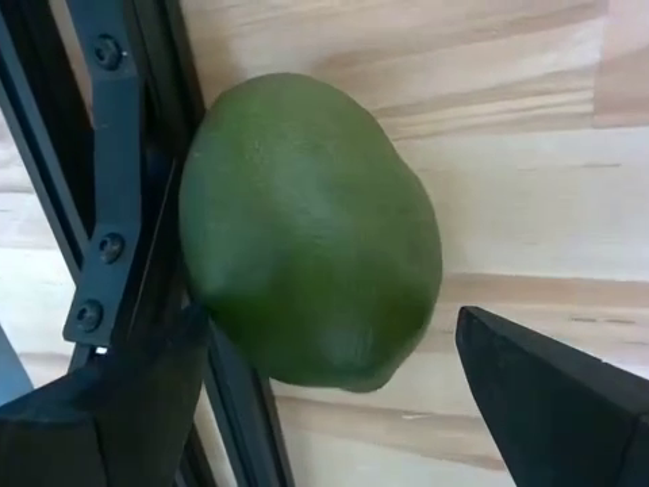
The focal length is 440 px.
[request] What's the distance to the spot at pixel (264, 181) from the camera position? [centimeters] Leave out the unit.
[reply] 9.2
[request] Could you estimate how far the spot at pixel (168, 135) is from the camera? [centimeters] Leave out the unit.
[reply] 11.7
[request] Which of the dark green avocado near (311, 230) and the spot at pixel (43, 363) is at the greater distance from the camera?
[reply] spot at pixel (43, 363)
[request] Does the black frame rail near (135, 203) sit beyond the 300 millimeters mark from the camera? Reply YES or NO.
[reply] NO.
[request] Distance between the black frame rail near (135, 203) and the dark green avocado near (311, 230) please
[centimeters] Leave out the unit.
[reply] 4.7
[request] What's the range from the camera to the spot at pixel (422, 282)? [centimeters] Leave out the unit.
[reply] 10.4
